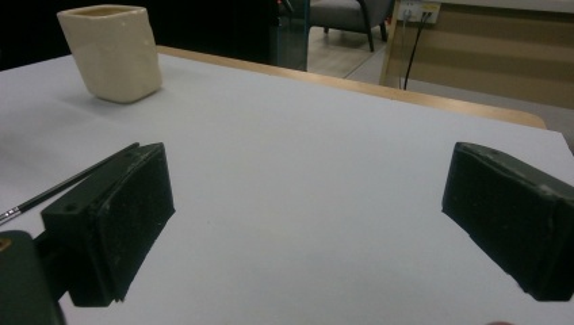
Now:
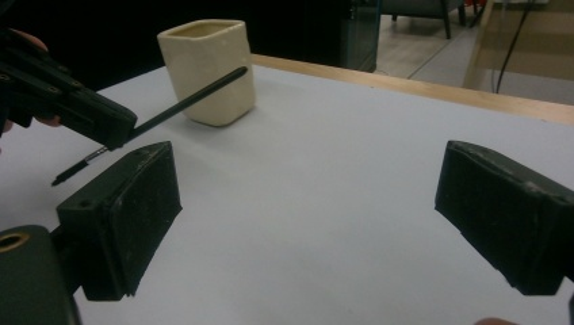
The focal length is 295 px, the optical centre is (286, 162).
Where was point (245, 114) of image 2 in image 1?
[152, 94]
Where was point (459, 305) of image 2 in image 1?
[289, 212]
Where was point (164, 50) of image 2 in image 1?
[64, 27]
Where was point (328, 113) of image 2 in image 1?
[227, 93]
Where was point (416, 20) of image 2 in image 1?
[345, 34]
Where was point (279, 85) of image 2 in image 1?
[189, 72]
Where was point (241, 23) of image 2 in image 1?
[143, 9]
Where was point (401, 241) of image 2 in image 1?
[260, 177]
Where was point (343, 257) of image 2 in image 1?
[211, 190]
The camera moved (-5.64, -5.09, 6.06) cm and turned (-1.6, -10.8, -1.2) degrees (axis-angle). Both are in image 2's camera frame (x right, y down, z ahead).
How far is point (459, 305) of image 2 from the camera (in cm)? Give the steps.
Match in image 1: (289, 212)
Lens distortion: small
With the camera's turn undone = (289, 212) rotated by (1.6, 10.8, 1.2) degrees = (344, 205)
Shift in x = 344 - 459 = -115 px
Pixels from centre = 344 - 286 = 58 px
Depth = (focal length * move right - pixels from centre * move ahead) / shift = (295 * (-5.64) - 58 * 6.06) / (-115) = (-1663.8 - 351.48) / (-115) = -2015.28 / (-115) = 17.5 cm
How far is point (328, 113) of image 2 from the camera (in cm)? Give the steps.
Match in image 1: (227, 93)
Lens distortion: small
With the camera's turn undone = (227, 93) rotated by (1.6, 10.8, 1.2) degrees = (285, 85)
Shift in x = 285 - 328 = -43 px
Pixels from centre = 285 - 286 = -1 px
Depth = (focal length * move right - pixels from centre * move ahead) / shift = (295 * (-5.64) - (-1) * 6.06) / (-43) = (-1663.8 - (-6.06)) / (-43) = -1657.74 / (-43) = 38.6 cm
